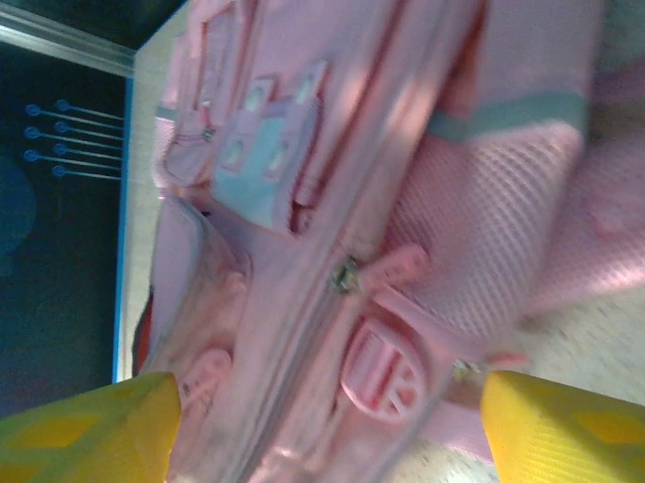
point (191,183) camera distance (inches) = 11
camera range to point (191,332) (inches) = 7
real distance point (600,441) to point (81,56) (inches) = 32
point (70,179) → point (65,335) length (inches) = 11
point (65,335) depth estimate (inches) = 27
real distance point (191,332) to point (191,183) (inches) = 6
